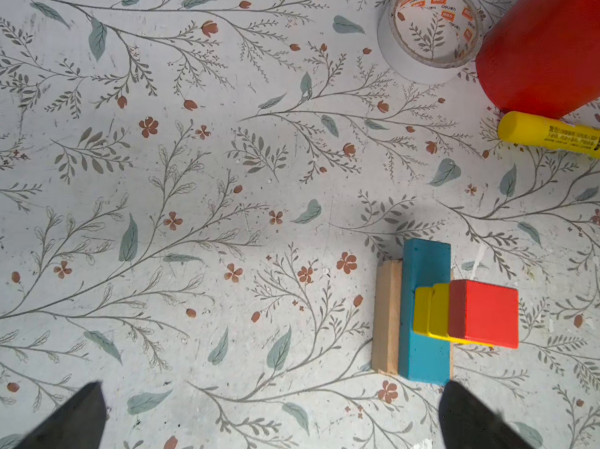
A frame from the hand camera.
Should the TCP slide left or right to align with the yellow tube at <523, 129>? With the gripper as reference, the yellow tube at <523, 129> sits to the right.
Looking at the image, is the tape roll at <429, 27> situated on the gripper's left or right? The side of the gripper that the tape roll at <429, 27> is on is the right.
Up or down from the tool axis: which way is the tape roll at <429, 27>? In the tool frame, the vertical direction toward the tape roll at <429, 27> is up.
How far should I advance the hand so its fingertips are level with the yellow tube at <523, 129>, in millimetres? The approach-axis offset between the TCP and the yellow tube at <523, 129> is 230mm.
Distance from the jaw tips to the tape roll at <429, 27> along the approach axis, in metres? Along the tool axis, the tape roll at <429, 27> sits beyond the tool tip by 0.315m.
